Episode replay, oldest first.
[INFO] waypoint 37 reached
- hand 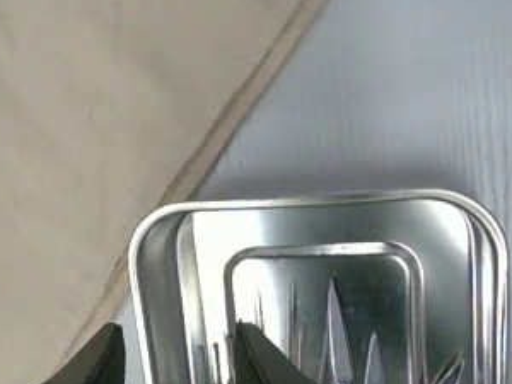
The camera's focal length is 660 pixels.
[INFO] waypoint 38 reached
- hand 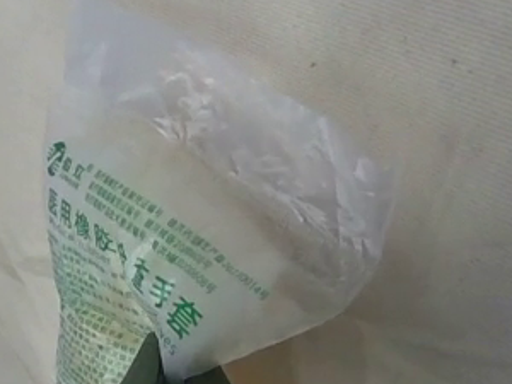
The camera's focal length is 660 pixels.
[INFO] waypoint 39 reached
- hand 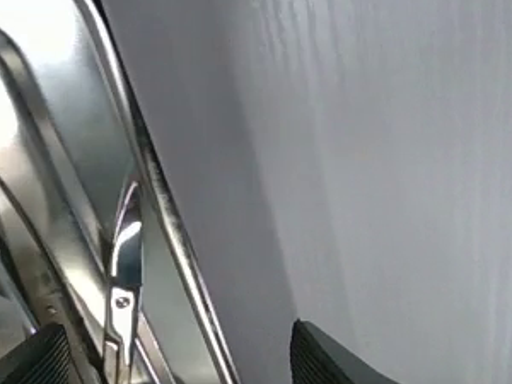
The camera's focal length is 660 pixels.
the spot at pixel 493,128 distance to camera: 19.3 cm
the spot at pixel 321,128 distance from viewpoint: 18.4 cm
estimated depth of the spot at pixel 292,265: 20.9 cm
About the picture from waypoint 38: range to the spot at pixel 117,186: 13.2 cm
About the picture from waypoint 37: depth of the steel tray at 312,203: 28.9 cm
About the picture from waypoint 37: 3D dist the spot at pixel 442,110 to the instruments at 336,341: 11.8 cm
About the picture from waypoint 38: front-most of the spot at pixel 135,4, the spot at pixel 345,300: the spot at pixel 345,300
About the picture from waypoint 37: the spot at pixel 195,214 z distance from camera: 32.7 cm
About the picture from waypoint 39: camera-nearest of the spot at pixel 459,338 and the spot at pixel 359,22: the spot at pixel 359,22
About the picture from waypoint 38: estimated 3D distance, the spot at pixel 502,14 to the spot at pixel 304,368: 8.4 cm
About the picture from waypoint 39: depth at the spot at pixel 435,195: 20.3 cm
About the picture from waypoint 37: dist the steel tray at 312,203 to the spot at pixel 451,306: 8.3 cm
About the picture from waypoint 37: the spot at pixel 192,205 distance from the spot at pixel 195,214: 3.7 cm
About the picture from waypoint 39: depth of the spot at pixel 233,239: 20.0 cm
